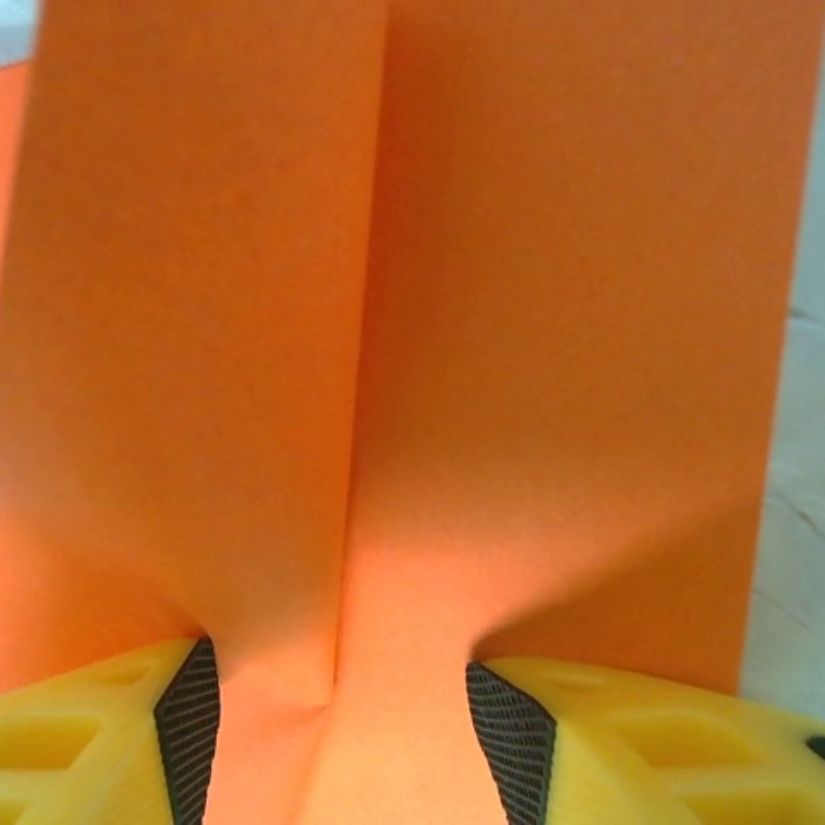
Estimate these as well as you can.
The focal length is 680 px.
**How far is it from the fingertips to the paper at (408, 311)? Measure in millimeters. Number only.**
56

